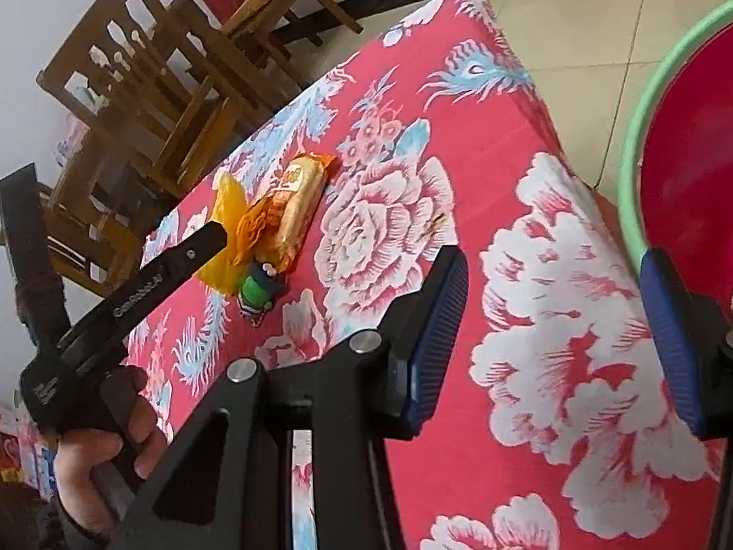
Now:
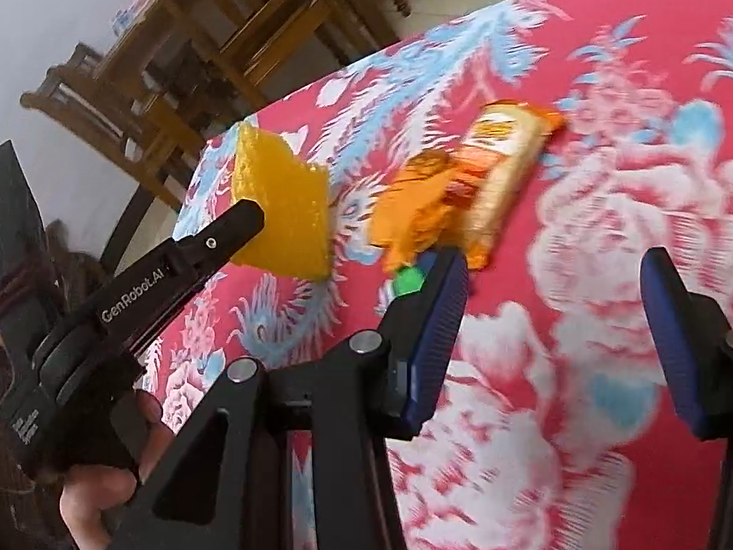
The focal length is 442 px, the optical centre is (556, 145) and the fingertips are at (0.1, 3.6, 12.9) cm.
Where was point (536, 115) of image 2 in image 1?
[315, 160]
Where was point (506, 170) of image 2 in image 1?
[294, 201]
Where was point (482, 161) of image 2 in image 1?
[283, 199]
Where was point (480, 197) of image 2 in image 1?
[282, 223]
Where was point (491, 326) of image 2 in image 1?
[296, 307]
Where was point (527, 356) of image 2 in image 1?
[312, 321]
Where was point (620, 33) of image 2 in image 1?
[381, 83]
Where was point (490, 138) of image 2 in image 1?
[288, 182]
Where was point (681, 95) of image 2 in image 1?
[408, 120]
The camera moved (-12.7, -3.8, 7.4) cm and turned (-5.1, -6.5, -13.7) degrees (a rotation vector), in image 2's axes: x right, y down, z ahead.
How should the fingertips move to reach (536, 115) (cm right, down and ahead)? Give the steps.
Same point in image 1: (315, 160)
Lens distortion: too large to triangulate
Depth by eye ≈ 23.3 cm
Right of the camera = (x - centre x) × depth / focal length = (536 - 556) × 23.3 / 442 = -1.1 cm
Down from the camera = (y - centre y) × depth / focal length = (115 - 145) × 23.3 / 442 = -1.6 cm
From the fingertips = (right, down, depth) - fingertips = (-1.1, -1.6, 23.3) - (0.1, 3.6, 12.9) = (-1.2, -5.2, 10.4) cm
If I closed now, would that point be between the fingertips? no
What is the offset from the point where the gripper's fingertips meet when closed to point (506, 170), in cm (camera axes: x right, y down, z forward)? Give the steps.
Same point in image 1: (294, 201)
Lens distortion: too large to triangulate
Depth by eye ≈ 21.4 cm
Right of the camera = (x - centre x) × depth / focal length = (506 - 556) × 21.4 / 442 = -2.4 cm
Down from the camera = (y - centre y) × depth / focal length = (170 - 145) × 21.4 / 442 = 1.2 cm
From the fingertips = (right, down, depth) - fingertips = (-2.4, 1.2, 21.4) - (0.1, 3.6, 12.9) = (-2.5, -2.4, 8.5) cm
If I closed now, would that point be between the fingertips? no
